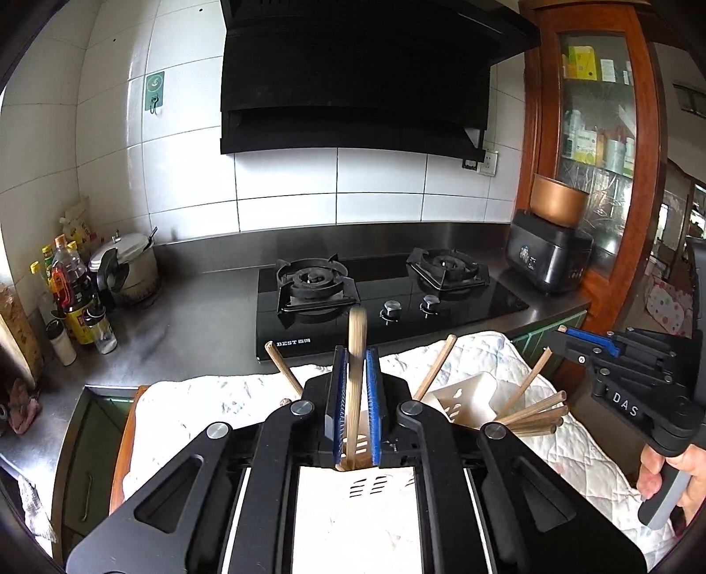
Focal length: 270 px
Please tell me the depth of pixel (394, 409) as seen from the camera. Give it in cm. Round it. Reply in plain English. From the lens, pixel (394, 409) is about 8 cm away.
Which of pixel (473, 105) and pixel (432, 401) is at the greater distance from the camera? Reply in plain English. Comparing how far pixel (473, 105) and pixel (432, 401) are from the camera, the farther is pixel (473, 105).
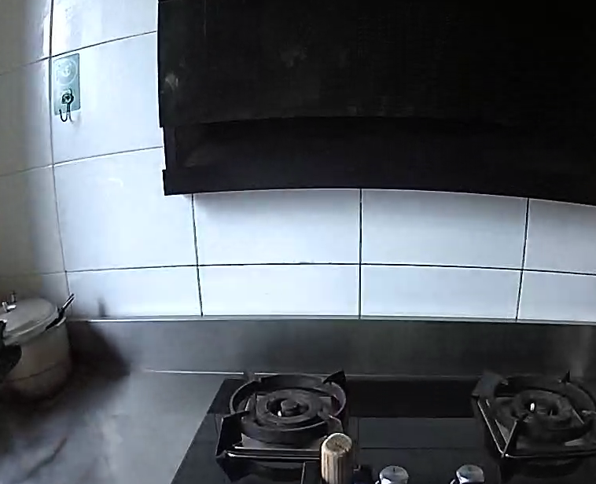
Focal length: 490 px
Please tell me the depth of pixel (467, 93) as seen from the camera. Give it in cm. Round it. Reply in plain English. From the lens, pixel (467, 93) is about 78 cm away.
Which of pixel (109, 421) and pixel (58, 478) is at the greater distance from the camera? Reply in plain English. Comparing how far pixel (109, 421) and pixel (58, 478) are from the camera, the farther is pixel (109, 421).
